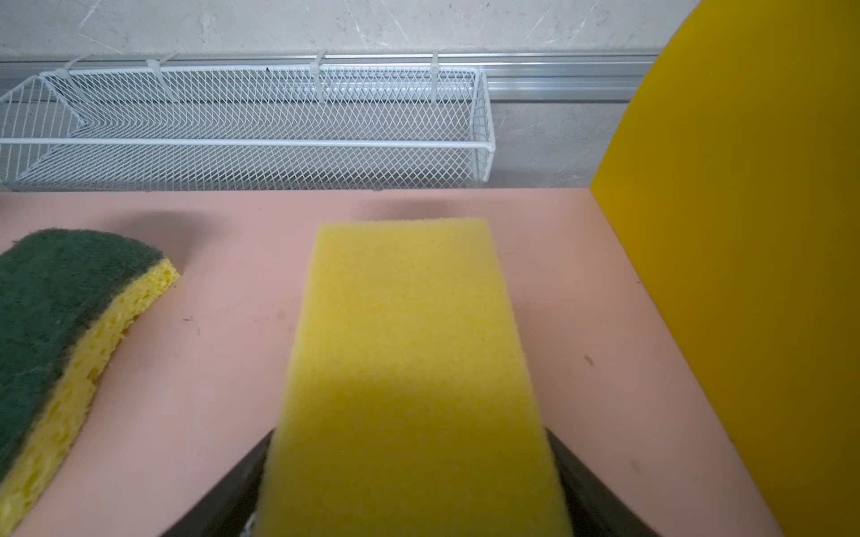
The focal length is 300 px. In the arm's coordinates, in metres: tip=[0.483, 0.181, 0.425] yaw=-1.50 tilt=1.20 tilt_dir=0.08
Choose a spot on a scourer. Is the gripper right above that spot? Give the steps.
Scourer: at (79, 280)
Spot straight below the gripper: (407, 447)
Offset right in the picture ~ -0.128 m
Offset up in the picture ~ 0.051 m
Picture right, in the arm's axes = (cos(yaw), sin(yaw)) = (cos(-1.50), sin(-1.50)) = (0.071, -0.997)
Picture up, in the arm's axes = (-sin(yaw), cos(yaw)) = (0.997, 0.071)
Move = offset right * picture right + offset up * picture up = -0.128 * (0.071, -0.997) + 0.051 * (0.997, 0.071) = (0.042, 0.131) m
Target = tip + move = (0.483, 0.181) + (0.042, 0.131) = (0.525, 0.312) m
Distance to move = sqrt(0.042**2 + 0.131**2) = 0.138 m
Lined up (within 0.02 m)? 0.138 >= 0.02, so no
